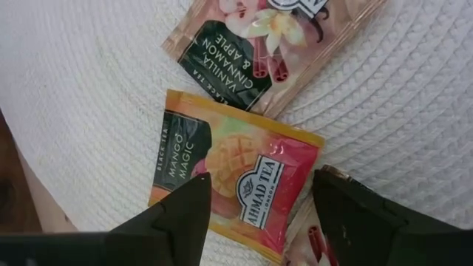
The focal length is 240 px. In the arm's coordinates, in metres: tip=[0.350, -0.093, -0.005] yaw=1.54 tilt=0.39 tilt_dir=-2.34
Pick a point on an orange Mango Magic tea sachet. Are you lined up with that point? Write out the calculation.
Orange Mango Magic tea sachet: pixel (244, 177)
Going straight down, the gripper lands at: (260, 177)
Error right in the picture ≈ -0.006 m
Error up in the picture ≈ 0.001 m
Picture right, in the arm's axes = (cos(yaw), sin(yaw)) = (cos(1.54), sin(1.54)) = (0.031, 1.000)
Picture up, in the arm's axes = (-sin(yaw), cos(yaw)) = (-1.000, 0.031)
Move = error right × picture right + error up × picture up = -0.006 × (0.031, 1.000) + 0.001 × (-1.000, 0.031) = (-0.001, -0.006) m
New position = tip + move = (0.350, -0.093) + (-0.001, -0.006) = (0.349, -0.099) m
Length of the move = √((-0.001)² + (-0.006)²) = 0.006 m
Lined up (within 0.02 m)? 0.006 < 0.02, so yes
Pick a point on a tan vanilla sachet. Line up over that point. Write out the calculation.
Tan vanilla sachet: pixel (251, 51)
Going straight down, the gripper lands at: (260, 177)
Error right in the picture ≈ -0.003 m
Error up in the picture ≈ 0.056 m
Picture right, in the arm's axes = (cos(yaw), sin(yaw)) = (cos(1.54), sin(1.54)) = (0.031, 1.000)
Picture up, in the arm's axes = (-sin(yaw), cos(yaw)) = (-1.000, 0.031)
Move = error right × picture right + error up × picture up = -0.003 × (0.031, 1.000) + 0.056 × (-1.000, 0.031) = (-0.056, -0.001) m
New position = tip + move = (0.350, -0.093) + (-0.056, -0.001) = (0.294, -0.094) m
Length of the move = √((-0.056)² + (-0.001)²) = 0.056 m
Lined up already (within 0.02 m)? 0.056 ≥ 0.02, so no
